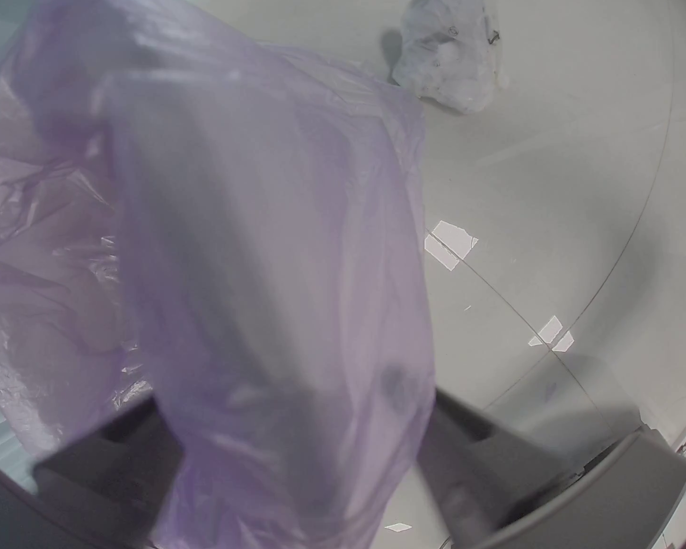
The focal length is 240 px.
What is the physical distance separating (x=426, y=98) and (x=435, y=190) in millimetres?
90

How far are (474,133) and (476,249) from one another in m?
0.114

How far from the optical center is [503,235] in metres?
0.231

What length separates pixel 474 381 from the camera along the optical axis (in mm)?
285

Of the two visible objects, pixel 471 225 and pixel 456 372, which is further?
pixel 456 372

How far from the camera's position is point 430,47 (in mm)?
152

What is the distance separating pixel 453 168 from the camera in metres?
0.218

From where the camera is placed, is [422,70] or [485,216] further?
[485,216]

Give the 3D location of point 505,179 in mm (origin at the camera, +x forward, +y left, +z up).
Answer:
(214, -164, 88)

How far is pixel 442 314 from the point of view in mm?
264

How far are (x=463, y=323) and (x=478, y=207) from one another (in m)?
0.125

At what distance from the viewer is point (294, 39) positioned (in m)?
0.184

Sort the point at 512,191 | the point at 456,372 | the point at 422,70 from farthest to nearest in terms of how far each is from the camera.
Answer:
the point at 456,372, the point at 512,191, the point at 422,70

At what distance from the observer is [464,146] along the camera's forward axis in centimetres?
21.0

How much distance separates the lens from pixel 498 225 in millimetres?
229

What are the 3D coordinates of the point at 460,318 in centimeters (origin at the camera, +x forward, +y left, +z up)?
(26.3, -12.9, -5.0)

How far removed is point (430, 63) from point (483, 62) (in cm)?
4.5

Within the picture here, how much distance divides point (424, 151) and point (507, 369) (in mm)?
273

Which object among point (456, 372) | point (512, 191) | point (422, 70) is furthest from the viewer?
point (456, 372)

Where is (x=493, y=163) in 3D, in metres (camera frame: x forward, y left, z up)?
(0.211, -0.151, 0.103)

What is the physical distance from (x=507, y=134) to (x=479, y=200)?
0.074 metres

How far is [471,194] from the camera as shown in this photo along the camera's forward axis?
0.223 meters
